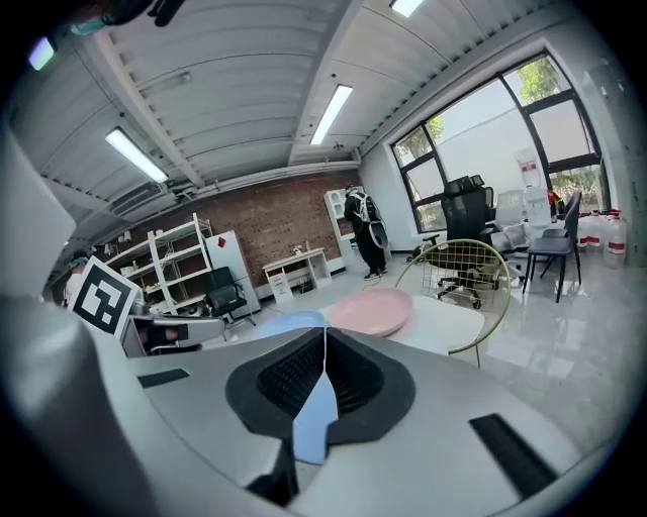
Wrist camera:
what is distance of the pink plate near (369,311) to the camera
Estimated at 43.9 cm.
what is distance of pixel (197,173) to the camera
Estimated at 216.5 cm.
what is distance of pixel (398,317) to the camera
Estimated at 35.7 cm.
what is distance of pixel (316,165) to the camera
Estimated at 302.4 cm.
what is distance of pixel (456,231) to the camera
Estimated at 128.6 cm.
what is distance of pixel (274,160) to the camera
Estimated at 286.6 cm.
